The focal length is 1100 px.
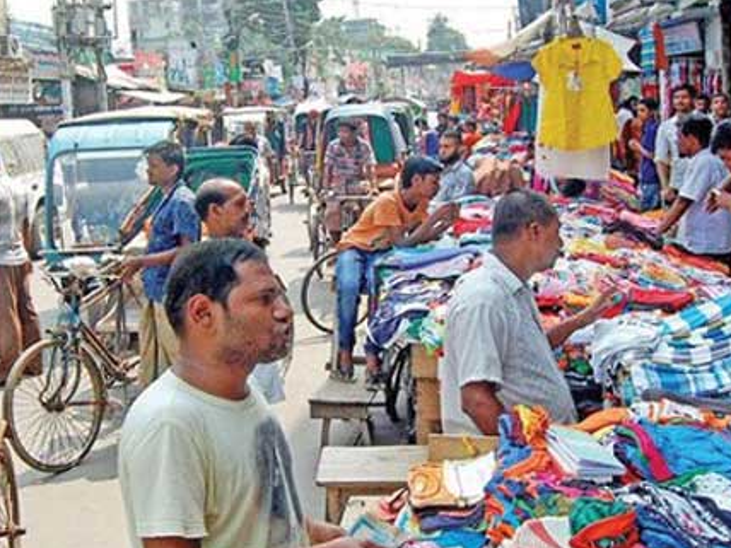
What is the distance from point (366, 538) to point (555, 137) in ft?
18.7

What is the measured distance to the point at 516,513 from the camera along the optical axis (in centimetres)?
316

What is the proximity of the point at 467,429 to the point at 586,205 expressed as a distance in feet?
17.0

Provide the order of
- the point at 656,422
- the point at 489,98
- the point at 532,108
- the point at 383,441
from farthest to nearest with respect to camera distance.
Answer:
1. the point at 489,98
2. the point at 532,108
3. the point at 383,441
4. the point at 656,422

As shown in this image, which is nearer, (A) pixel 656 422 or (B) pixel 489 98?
(A) pixel 656 422

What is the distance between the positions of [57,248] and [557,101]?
5946mm

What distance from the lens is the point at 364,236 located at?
7750 mm

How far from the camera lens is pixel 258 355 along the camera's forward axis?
7.78 ft

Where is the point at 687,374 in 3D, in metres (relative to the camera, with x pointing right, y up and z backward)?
(1.33, -0.42, -4.51)

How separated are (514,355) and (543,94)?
4.03 meters

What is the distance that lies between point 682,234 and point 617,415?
4.02 meters

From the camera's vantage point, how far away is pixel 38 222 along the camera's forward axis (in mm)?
15788

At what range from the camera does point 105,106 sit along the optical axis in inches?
1456

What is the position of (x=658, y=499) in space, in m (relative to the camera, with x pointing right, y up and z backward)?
(0.85, -0.66, -3.17)

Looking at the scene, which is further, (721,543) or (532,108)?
(532,108)

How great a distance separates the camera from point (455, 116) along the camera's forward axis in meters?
29.7

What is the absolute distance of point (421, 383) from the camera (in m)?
5.58

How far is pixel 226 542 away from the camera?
2293mm

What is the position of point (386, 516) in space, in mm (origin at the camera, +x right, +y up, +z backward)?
(71, -798, -3601)

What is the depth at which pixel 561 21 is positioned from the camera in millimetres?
9697

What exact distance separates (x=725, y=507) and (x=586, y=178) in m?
4.96

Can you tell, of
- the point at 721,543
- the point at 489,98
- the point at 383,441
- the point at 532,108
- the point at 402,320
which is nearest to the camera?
the point at 721,543

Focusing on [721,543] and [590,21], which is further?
[590,21]
